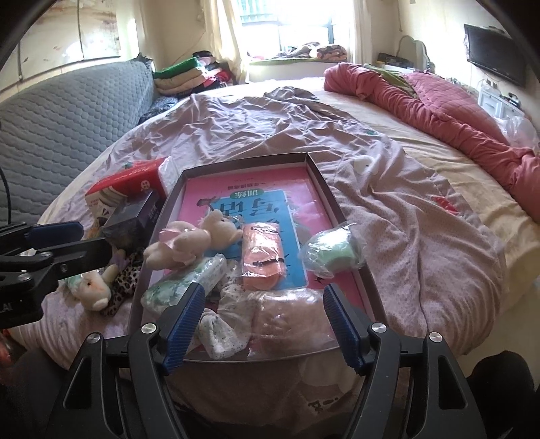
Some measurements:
To grasp the orange pouch, what opening width is needed (inches)? Answer: 1.5 inches
What depth would a depth sensor at the camera report for the orange pouch (inches)? Answer: 7.3 inches
